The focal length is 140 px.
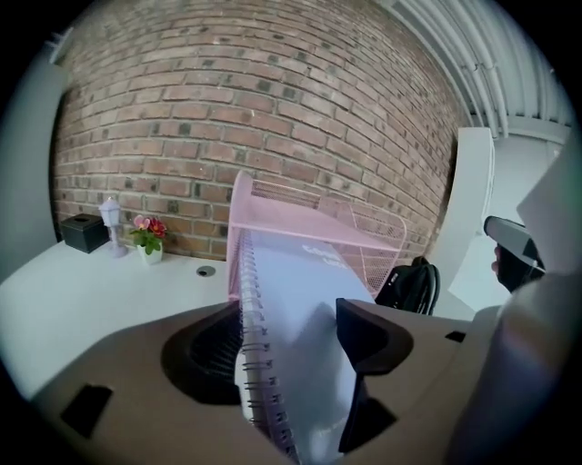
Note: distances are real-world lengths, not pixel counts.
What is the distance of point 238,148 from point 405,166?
2.332ft

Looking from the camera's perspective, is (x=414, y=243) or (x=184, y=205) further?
(x=414, y=243)

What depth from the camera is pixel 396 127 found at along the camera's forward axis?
1.375 feet

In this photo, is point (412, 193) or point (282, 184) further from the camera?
point (412, 193)

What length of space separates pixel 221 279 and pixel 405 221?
0.88 m

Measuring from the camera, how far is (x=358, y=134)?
15.88 inches

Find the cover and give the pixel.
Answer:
(300, 310)

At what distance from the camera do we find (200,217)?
1.253 ft

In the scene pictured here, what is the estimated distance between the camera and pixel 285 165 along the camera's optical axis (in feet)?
1.29

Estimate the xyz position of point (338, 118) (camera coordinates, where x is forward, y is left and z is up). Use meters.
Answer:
(0.368, -0.163, 0.389)

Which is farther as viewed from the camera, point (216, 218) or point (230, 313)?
point (216, 218)

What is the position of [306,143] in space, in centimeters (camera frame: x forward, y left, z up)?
(38.0, -5.2, 28.2)

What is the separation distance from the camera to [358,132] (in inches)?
15.71

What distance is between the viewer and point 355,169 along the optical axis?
449 millimetres

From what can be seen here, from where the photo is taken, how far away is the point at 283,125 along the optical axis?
1.133ft

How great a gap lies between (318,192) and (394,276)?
1.613 ft

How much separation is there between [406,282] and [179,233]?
86.9cm

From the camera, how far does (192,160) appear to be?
319mm
